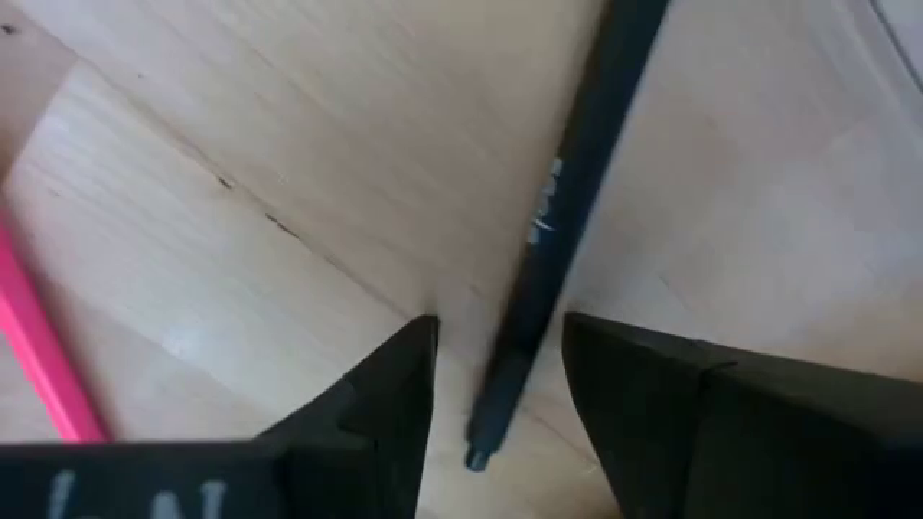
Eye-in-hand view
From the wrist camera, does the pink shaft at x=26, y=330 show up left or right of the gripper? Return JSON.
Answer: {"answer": "left"}
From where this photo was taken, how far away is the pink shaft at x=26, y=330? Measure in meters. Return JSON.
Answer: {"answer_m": 0.099}
